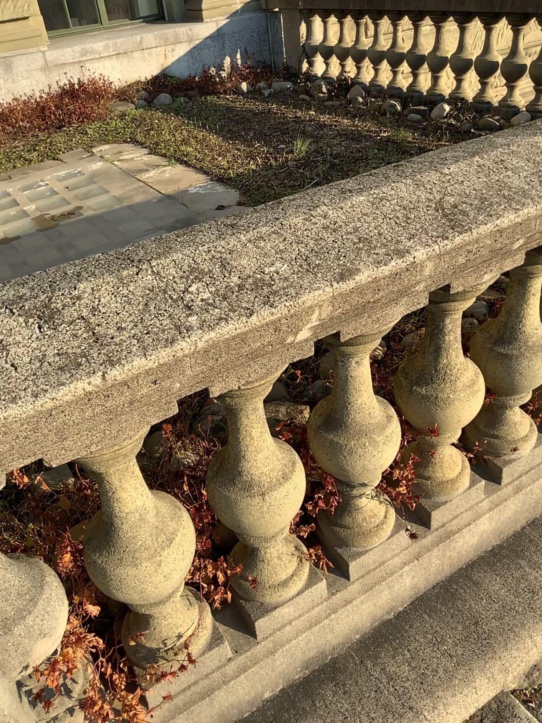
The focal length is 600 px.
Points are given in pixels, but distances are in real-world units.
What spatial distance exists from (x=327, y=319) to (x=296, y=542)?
0.66 m

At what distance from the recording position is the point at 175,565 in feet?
3.54

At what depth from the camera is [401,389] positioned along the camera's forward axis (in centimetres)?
142

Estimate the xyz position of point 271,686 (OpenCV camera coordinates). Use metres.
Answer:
(0.00, 0.76, 1.38)

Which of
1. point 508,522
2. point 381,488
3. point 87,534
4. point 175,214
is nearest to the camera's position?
point 87,534

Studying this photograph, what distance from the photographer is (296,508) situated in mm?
1236

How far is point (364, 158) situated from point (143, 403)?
134 inches

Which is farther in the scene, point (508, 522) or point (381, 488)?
point (508, 522)

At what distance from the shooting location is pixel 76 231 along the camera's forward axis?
3.27 m

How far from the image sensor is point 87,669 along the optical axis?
43.0 inches

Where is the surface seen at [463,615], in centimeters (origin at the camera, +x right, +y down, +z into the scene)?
(49, 67, 153)

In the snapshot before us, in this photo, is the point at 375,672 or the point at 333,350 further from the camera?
the point at 375,672

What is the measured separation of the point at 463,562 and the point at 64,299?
130 centimetres

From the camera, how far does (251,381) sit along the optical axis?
1.00 m

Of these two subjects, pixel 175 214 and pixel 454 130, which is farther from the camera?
pixel 454 130

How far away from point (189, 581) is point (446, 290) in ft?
2.67

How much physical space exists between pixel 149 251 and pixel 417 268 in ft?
1.38

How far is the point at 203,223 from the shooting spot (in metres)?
1.02

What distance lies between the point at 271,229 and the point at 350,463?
22.0 inches

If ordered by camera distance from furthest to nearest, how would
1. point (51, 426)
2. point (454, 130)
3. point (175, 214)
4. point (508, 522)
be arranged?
point (454, 130) → point (175, 214) → point (508, 522) → point (51, 426)

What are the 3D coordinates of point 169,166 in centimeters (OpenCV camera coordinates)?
(-71, -132, 423)

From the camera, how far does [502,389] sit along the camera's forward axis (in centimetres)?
151

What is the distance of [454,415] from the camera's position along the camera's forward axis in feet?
4.48
